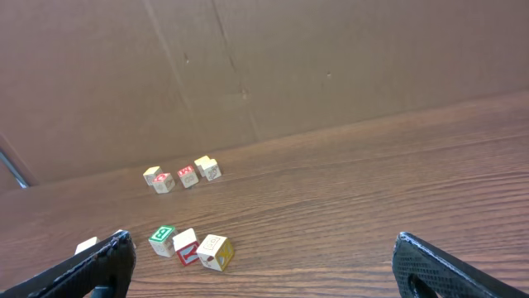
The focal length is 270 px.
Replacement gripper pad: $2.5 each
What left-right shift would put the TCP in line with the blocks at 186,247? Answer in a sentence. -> The arm's lateral step to align the jaws with the blocks at 186,247 is 3.9 inches to the left.
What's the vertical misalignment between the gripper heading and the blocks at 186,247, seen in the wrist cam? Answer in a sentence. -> In the tool frame, the up-or-down offset from the tool line to the blocks at 186,247 is 7.5 inches down.
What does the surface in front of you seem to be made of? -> Wood or a wood-look laminate
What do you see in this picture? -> Several small coloured blocks sit in two groups on a brown tabletop in front of a plain wall, with the dark tips of my gripper at the bottom edge.
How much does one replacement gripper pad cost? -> One replacement gripper pad costs $2.5.
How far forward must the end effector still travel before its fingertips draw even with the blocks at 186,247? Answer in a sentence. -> The axial distance from the jaws to the blocks at 186,247 is 7.5 inches.
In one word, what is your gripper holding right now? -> Nothing
